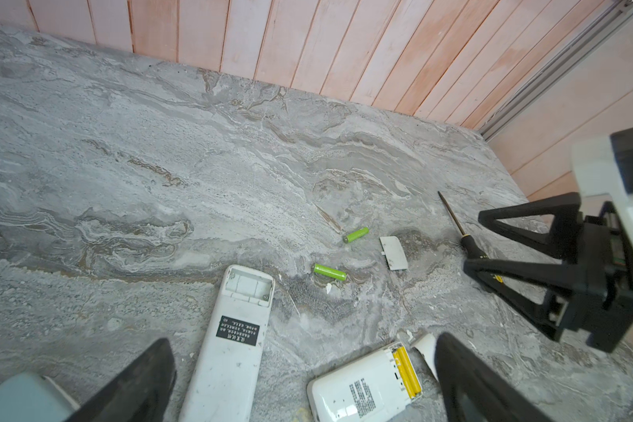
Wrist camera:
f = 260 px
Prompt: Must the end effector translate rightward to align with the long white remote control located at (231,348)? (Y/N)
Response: N.

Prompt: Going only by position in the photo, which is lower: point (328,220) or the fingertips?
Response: The fingertips.

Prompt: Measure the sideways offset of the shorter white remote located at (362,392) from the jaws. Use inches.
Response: Right: 2.4 in.

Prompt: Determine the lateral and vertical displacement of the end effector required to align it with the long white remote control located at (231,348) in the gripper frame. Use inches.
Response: Left: 2.4 in, down: 5.1 in.

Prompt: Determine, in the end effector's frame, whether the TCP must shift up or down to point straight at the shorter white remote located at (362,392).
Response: Down.

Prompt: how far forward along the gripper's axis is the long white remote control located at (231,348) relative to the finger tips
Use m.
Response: Approximately 0.095 m.

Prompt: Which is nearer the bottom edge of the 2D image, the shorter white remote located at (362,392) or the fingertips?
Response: The shorter white remote located at (362,392).

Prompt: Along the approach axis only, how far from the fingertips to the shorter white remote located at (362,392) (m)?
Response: Approximately 0.090 m.

